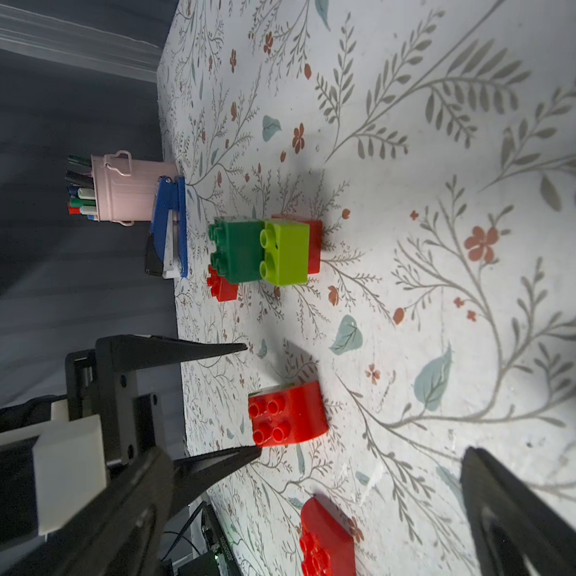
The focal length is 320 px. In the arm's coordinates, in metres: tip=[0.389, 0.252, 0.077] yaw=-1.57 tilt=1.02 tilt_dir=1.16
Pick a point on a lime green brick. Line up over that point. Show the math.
Lime green brick: pixel (284, 234)
Spot straight below the gripper: (458, 405)
Gap right in the picture ≈ -0.080 m
Gap up in the picture ≈ 0.065 m
Picture right, in the arm's axes = (cos(yaw), sin(yaw)) = (cos(-1.57), sin(-1.57)) = (0.001, -1.000)
Picture up, in the arm's axes = (-sin(yaw), cos(yaw)) = (1.000, 0.001)
Move = gap right × picture right + gap up × picture up = -0.080 × (0.001, -1.000) + 0.065 × (1.000, 0.001) = (0.065, 0.080) m
Goal = tip + move = (0.389, 0.252) + (0.065, 0.080) = (0.454, 0.332) m
Distance to move = √(0.065² + 0.080²) = 0.103 m
Lined up before moving (within 0.02 m)? 0.103 ≥ 0.02, so no
